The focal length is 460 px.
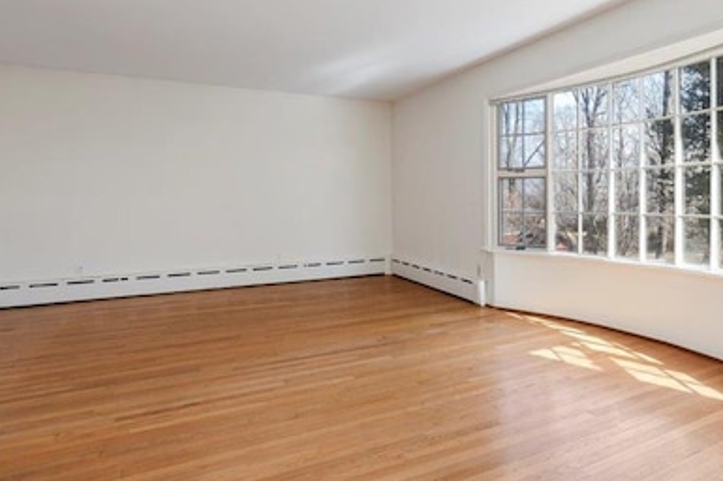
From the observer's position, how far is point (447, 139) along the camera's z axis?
19.3 feet

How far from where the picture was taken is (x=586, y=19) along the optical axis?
3608 mm

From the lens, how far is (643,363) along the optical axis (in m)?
3.24

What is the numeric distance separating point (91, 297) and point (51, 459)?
4.18 m

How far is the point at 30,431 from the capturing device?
10.1 feet

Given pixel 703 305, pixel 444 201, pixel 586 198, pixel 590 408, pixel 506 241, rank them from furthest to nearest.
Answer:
pixel 444 201, pixel 506 241, pixel 586 198, pixel 703 305, pixel 590 408

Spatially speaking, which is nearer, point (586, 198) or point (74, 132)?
point (586, 198)

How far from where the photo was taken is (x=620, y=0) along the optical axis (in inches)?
126

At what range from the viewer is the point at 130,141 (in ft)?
21.3

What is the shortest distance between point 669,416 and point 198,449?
8.53 ft

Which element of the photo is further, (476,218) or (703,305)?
(476,218)

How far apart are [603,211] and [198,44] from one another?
4.36 meters

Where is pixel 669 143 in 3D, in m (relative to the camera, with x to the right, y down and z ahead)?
(2.60, -0.81, 3.42)

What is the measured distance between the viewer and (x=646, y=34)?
3.10 meters

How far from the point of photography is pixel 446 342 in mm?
4081

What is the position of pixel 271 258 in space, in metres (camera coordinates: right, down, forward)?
(-1.21, 0.22, 7.16)

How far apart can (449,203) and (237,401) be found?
11.9 feet

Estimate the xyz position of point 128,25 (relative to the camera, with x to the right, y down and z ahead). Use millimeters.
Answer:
(-2010, -1950, 4439)

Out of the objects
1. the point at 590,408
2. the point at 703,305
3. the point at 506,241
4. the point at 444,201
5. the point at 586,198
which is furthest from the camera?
the point at 444,201

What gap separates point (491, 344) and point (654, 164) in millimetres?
2112

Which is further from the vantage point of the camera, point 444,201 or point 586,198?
point 444,201

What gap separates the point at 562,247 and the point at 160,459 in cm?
373

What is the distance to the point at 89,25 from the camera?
177 inches
